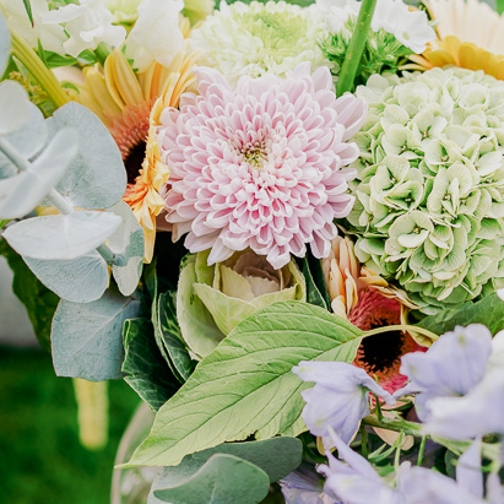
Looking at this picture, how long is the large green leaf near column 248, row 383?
129 mm.
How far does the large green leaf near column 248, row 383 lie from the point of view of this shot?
626 mm.
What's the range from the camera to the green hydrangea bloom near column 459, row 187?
643 mm.
